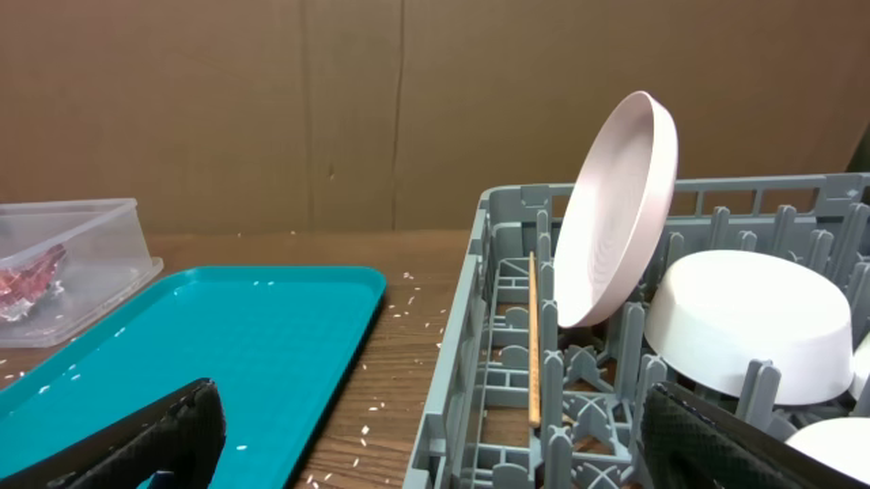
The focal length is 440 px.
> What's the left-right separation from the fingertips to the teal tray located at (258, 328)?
Left: 18.0 centimeters
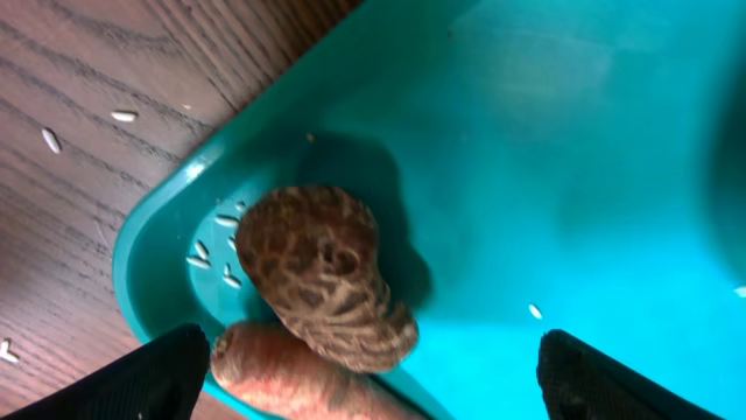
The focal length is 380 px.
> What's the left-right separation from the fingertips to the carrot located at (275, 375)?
Left: 2.9 centimeters
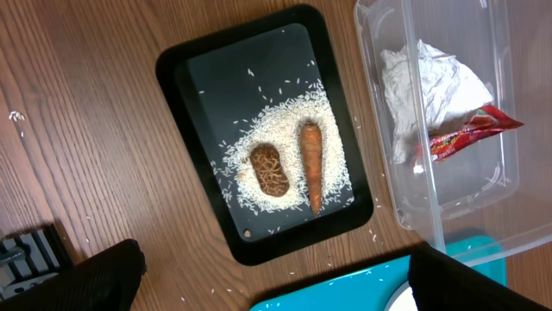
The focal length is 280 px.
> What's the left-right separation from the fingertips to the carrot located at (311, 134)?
Right: 4.1 centimeters
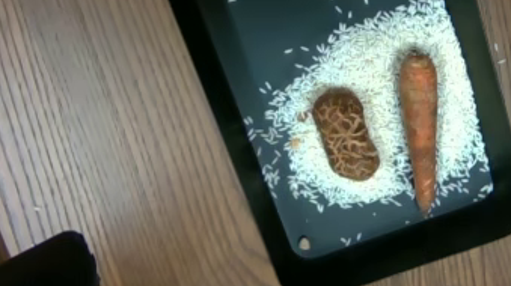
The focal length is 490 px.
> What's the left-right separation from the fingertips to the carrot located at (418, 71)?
Right: 6.2 centimeters
